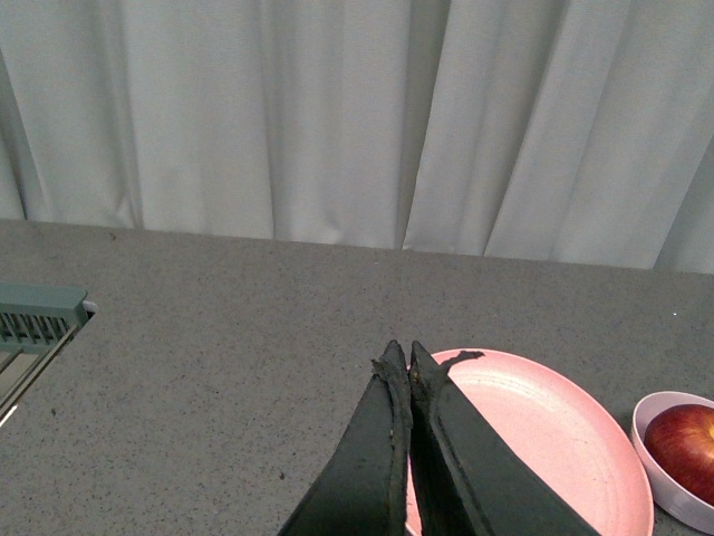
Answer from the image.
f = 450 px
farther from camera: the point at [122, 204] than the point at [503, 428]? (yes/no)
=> yes
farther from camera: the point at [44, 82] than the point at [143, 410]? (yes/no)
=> yes
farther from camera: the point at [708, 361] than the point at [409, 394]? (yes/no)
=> yes
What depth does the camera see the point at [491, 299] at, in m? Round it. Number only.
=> 0.60
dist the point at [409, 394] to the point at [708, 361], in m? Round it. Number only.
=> 0.61
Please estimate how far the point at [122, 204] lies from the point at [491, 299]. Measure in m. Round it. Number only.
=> 0.57
